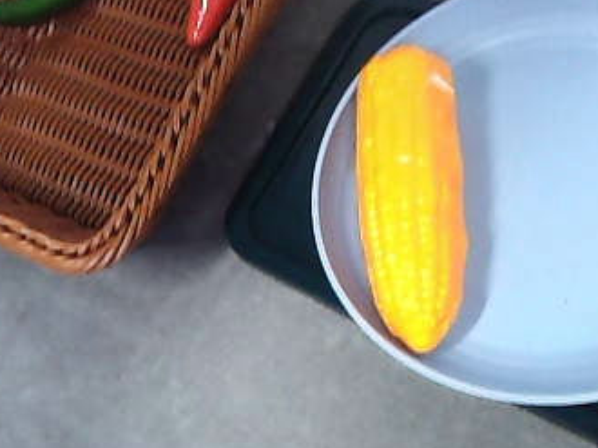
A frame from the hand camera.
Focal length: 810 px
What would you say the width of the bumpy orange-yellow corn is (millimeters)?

Roughly 44 mm

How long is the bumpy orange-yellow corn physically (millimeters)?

Roughly 134 mm

